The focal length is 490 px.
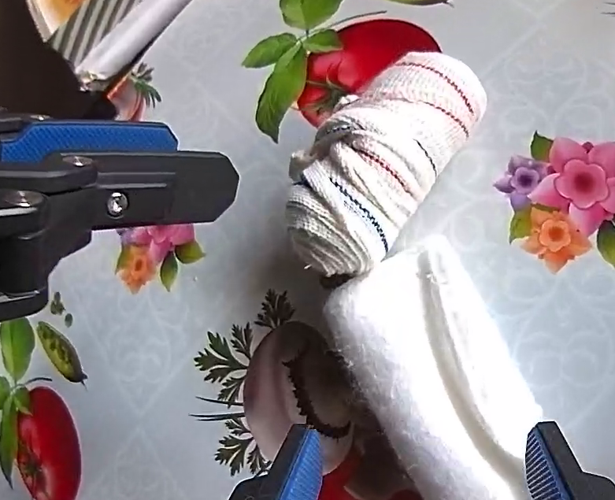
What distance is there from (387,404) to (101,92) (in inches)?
11.36

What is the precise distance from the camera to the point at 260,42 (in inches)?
9.49

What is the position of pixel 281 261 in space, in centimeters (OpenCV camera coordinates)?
(-1.1, 0.4, 19.6)

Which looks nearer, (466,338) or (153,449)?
(466,338)

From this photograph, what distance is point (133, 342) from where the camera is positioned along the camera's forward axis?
21.7 centimetres

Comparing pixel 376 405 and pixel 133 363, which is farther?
pixel 133 363

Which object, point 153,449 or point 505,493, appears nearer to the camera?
point 505,493

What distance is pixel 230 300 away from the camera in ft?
0.659

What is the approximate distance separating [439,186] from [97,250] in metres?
0.178

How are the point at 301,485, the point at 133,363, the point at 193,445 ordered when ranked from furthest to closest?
the point at 133,363 > the point at 193,445 > the point at 301,485

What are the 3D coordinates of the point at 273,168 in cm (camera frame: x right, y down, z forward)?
(-1.6, -3.6, 21.1)

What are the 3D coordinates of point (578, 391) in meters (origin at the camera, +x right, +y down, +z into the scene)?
(0.089, 0.047, 0.137)

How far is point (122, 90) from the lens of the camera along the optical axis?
10.95 inches

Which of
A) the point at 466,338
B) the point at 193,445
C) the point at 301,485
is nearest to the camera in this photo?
the point at 301,485

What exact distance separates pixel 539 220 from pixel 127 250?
0.190 metres

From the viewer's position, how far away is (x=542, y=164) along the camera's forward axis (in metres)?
0.166

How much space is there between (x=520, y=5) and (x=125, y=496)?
0.293m

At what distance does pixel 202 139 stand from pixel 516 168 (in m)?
0.148

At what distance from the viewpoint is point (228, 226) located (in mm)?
212

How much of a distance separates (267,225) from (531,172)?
108mm

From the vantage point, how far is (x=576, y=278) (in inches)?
5.86

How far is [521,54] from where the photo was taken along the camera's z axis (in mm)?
183

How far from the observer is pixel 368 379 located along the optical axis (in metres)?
0.148
